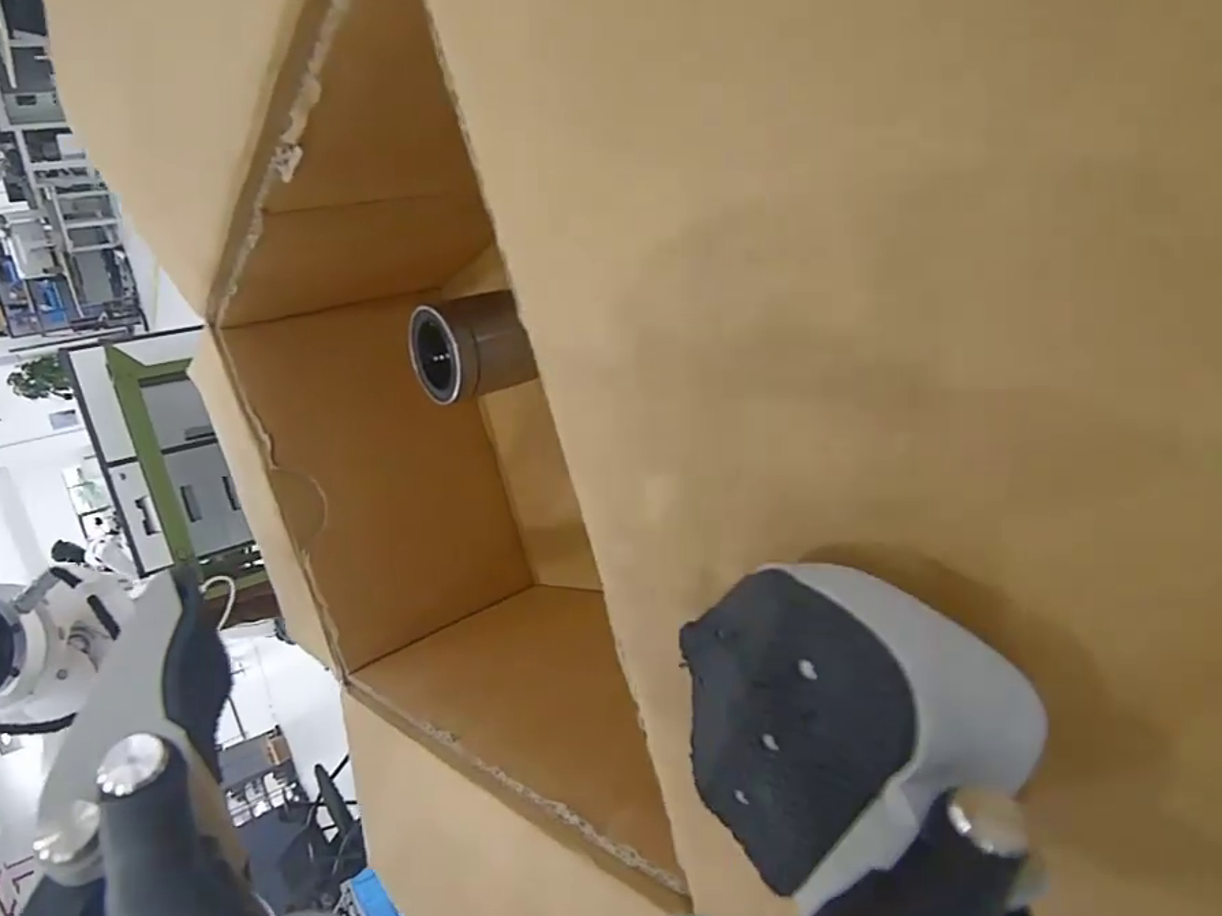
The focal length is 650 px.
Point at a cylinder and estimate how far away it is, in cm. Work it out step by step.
Position in the image: (462, 348)
Edge pixels: (455, 299), (482, 395)
Apparent size = √((482 - 455)² + (395 - 299)²) = 100 px
Real size ≈ 4.8 cm
Depth = focal length · real size / apparent size = 650 · 4.8 / 100 = 31.2 cm
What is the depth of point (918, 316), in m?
0.08
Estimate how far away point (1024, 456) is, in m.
0.08
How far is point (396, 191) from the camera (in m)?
0.27
